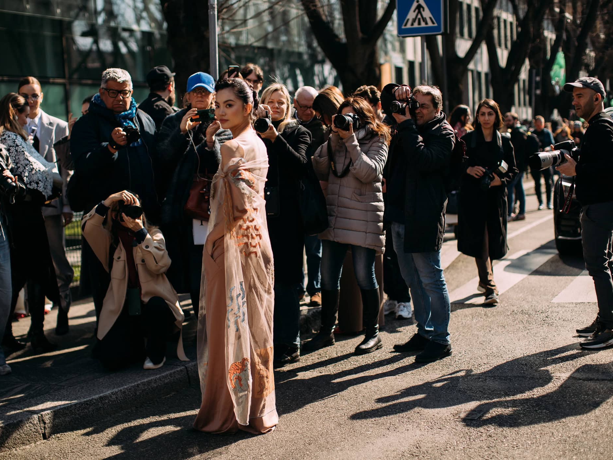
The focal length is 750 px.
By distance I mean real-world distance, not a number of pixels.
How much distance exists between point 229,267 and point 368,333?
2.05 metres

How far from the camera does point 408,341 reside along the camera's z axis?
5.94 meters

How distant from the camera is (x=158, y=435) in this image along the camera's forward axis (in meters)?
4.41

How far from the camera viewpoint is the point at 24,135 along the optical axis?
5876 mm

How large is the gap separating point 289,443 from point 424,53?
553 cm

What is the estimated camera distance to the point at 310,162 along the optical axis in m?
5.71

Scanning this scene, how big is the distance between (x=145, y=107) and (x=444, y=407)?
3.55m

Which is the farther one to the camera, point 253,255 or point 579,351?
point 579,351

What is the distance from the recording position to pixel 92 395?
478cm

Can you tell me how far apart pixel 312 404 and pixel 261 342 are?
72 cm

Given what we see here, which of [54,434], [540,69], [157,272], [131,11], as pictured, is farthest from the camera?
[540,69]

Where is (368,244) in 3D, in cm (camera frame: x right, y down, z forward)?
(47, 11, 571)

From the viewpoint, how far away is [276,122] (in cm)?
590

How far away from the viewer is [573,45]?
2800cm

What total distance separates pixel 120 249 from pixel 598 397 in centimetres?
332

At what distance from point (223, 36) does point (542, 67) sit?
52.9 feet

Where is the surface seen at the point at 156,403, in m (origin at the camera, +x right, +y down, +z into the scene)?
(-1.00, 1.16, 5.03)

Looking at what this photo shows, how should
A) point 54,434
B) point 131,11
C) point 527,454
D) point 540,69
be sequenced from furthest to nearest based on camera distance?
point 540,69, point 131,11, point 54,434, point 527,454

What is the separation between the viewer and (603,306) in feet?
18.4

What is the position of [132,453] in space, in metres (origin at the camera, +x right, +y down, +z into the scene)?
(-0.96, 1.23, 4.15)

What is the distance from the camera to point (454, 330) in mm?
6480

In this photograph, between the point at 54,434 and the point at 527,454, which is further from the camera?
the point at 54,434

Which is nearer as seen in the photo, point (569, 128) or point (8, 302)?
point (8, 302)
